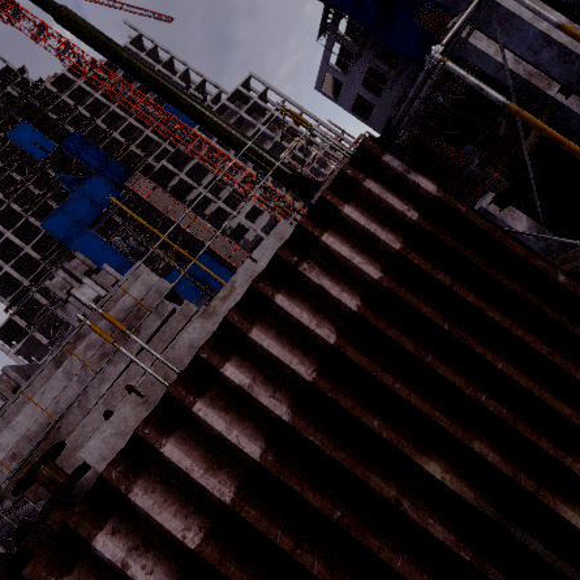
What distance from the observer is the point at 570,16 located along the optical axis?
19678 mm

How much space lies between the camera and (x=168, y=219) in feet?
216

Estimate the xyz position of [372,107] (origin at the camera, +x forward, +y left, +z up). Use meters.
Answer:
(43.99, -9.06, 20.22)

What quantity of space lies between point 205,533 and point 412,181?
4841 mm

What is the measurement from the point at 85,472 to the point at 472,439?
18.6ft

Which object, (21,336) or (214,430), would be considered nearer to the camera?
(214,430)

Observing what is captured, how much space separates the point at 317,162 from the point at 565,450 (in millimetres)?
72534

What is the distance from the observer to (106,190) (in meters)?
68.8

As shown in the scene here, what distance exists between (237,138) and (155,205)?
61.5 metres

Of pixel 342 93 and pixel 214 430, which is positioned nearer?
pixel 214 430

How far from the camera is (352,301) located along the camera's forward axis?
5159 mm

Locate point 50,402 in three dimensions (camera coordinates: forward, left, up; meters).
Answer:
(7.51, 4.13, -1.89)

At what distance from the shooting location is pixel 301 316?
506 centimetres

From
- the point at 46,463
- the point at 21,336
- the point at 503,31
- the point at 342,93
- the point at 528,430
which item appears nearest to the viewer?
the point at 528,430

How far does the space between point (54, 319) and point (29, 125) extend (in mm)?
33955

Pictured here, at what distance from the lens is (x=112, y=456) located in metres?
5.02

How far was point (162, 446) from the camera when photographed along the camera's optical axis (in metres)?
4.62

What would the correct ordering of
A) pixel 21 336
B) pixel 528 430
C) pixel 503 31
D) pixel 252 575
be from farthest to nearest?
pixel 21 336, pixel 503 31, pixel 528 430, pixel 252 575

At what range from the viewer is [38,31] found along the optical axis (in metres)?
60.1

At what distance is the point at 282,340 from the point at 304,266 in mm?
942

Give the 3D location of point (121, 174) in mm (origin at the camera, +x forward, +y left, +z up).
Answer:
(69660, 28462, 19928)

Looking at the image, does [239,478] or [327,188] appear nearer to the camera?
[239,478]

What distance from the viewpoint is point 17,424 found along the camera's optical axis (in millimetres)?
7402
